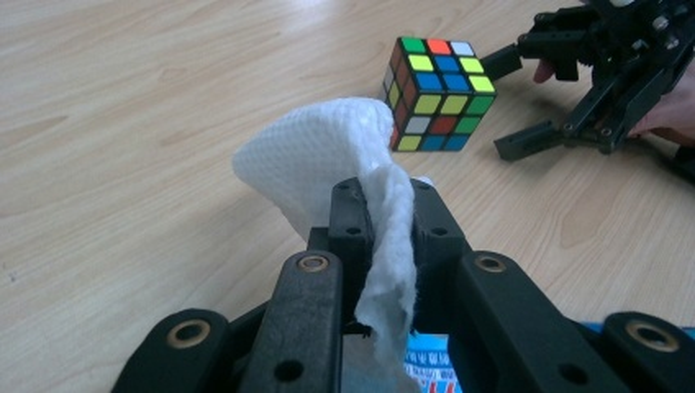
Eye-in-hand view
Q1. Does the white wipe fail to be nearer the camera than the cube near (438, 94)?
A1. No

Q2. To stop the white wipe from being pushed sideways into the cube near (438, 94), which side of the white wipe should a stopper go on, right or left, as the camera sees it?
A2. Right

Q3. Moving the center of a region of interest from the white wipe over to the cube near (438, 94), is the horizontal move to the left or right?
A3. Right

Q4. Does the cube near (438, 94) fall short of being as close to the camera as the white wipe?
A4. Yes

